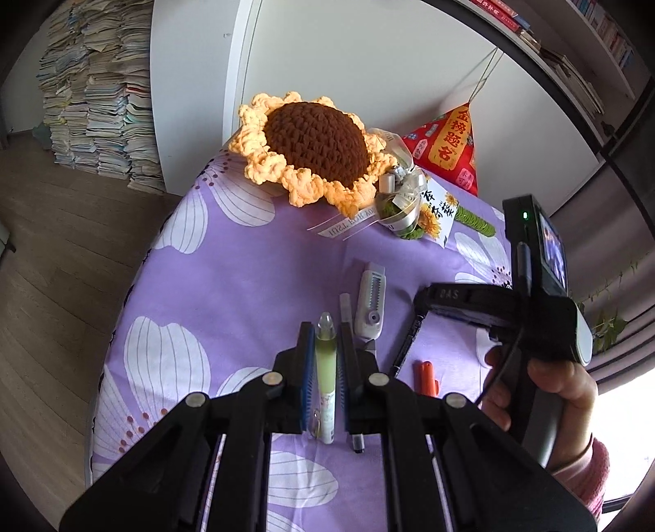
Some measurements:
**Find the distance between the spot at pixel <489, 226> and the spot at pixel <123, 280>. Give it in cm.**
99.9 cm

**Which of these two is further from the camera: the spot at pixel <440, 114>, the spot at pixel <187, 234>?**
the spot at pixel <440, 114>

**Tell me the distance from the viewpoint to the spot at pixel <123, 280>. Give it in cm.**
62.5 cm

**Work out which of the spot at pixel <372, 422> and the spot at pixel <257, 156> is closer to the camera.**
the spot at pixel <372, 422>

